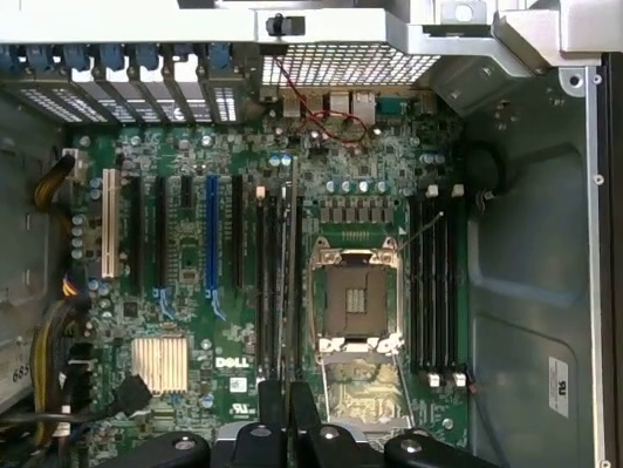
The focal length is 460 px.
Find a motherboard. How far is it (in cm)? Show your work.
Pixel: (267, 248)
Edge pixels: (88, 288), (464, 266)
Size in the image = sqrt((464 - 88)^2 + (288 - 266)^2) = 377 px
Physical size: about 30.5 cm
Distance = focal length * physical size / size in the image = 460 * 30.5 / 377 = 37.2 cm
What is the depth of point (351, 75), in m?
0.32
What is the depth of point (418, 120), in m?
0.38
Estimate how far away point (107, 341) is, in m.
0.38
